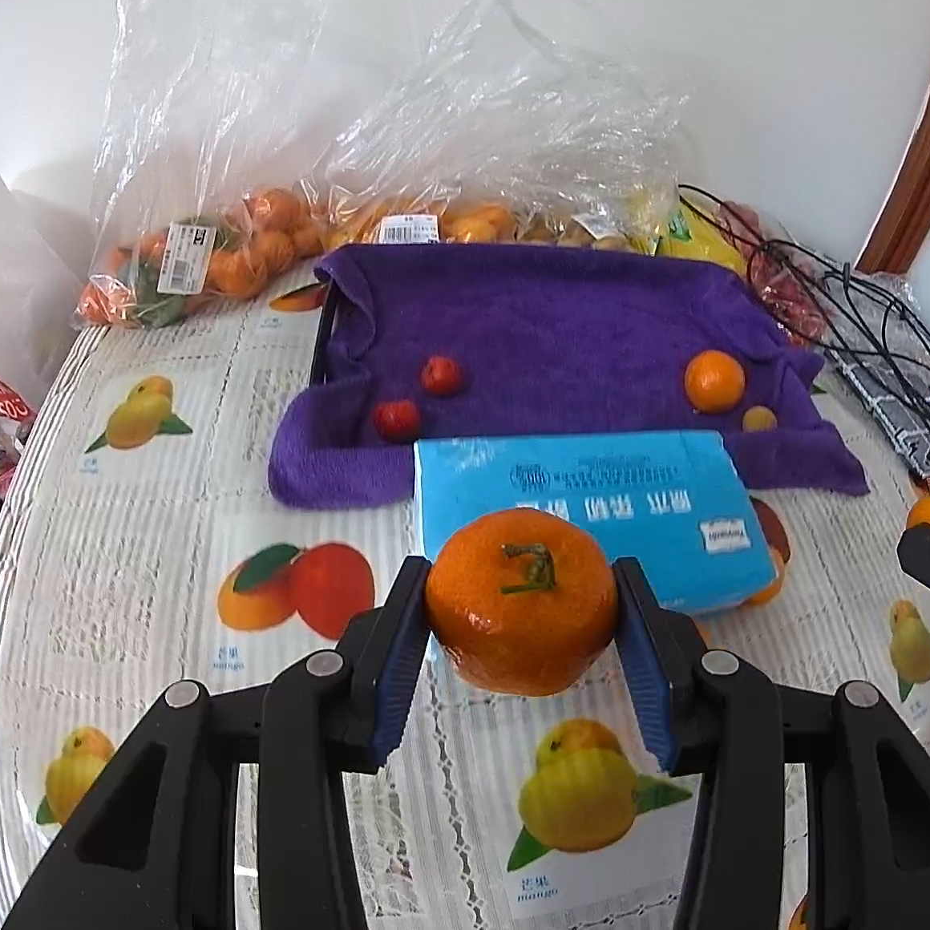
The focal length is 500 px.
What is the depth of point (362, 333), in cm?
32.2
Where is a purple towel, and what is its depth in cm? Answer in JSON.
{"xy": [566, 341], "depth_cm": 35.6}
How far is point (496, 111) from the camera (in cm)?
32.2
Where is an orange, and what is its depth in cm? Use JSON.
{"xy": [521, 591], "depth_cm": 9.5}
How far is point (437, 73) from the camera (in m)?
0.28
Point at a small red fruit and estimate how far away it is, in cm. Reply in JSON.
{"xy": [441, 378], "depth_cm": 29.1}
